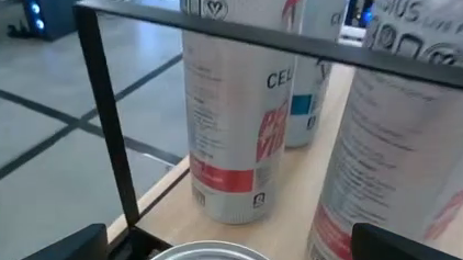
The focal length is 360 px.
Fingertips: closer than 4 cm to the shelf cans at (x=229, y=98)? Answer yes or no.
No
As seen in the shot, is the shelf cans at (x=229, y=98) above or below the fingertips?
Above
